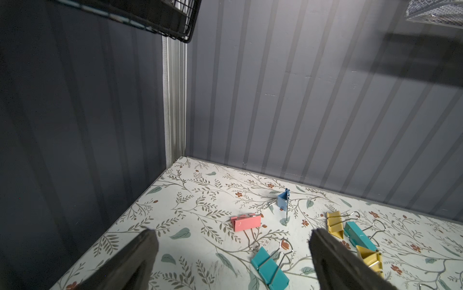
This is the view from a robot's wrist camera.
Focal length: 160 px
In photo terms, if a rope tied to the yellow binder clip @ (335, 221) is pulled rightwards, does the yellow binder clip @ (335, 221) move toward the centre or away from the centre?
(A) away from the centre
(B) toward the centre
A
Swiping the blue binder clip @ (274, 277) away from the gripper: left or right, from the camera's view?
(A) left
(B) right
B
